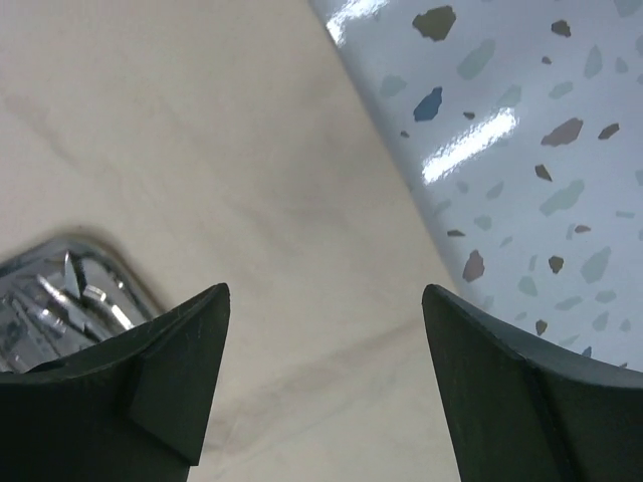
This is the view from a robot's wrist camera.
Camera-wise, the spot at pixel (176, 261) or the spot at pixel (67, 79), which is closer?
The spot at pixel (67, 79) sits closer.
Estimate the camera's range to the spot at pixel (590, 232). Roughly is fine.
Depth: 23 centimeters.
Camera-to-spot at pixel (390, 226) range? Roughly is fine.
Roughly 24 centimeters.
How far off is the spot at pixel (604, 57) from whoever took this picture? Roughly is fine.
It's about 19 centimeters away.
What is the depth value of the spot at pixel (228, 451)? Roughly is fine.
Roughly 35 centimeters.
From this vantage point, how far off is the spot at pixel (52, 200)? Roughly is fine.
I'd estimate 25 centimeters.
